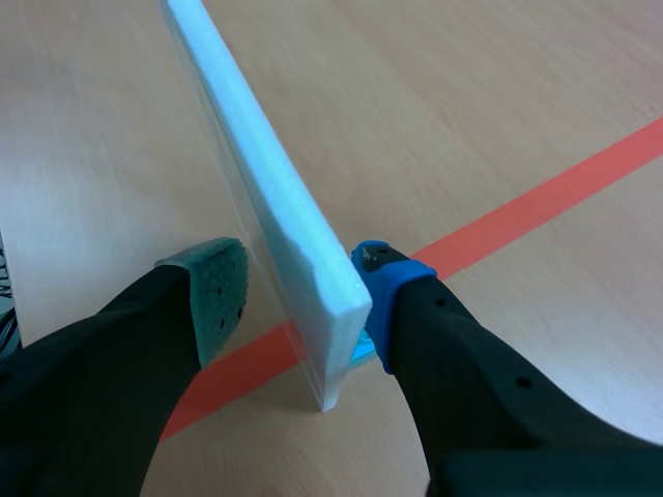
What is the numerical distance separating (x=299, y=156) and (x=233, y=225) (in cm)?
6.0

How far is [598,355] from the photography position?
0.188 meters

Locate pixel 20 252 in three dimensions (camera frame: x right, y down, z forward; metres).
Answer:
(-0.180, 0.003, 0.227)

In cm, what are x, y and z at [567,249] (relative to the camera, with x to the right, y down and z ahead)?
(12.2, 0.1, 21.4)

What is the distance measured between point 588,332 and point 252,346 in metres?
0.163

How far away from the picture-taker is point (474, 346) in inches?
2.56

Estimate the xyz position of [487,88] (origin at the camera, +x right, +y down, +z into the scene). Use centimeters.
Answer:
(10.0, -10.6, 27.0)

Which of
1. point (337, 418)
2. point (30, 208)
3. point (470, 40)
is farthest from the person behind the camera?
point (470, 40)

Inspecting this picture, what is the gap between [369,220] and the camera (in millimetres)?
227

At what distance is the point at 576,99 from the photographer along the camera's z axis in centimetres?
26.3

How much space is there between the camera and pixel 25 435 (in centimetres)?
5.0

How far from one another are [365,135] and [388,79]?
53 millimetres

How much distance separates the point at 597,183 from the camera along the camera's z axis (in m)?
0.232

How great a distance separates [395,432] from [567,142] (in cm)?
19.9

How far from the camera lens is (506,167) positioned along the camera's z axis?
240mm

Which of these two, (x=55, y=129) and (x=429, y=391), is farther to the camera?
(x=55, y=129)

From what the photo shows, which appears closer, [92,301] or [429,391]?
[429,391]

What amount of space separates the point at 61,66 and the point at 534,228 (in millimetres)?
347

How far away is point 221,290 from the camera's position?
102 mm

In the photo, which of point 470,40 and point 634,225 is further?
point 470,40

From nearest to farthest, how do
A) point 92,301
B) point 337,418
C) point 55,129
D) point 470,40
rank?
point 337,418 → point 92,301 → point 55,129 → point 470,40

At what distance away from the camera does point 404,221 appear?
0.739 ft

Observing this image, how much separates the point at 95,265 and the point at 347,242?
0.139 m
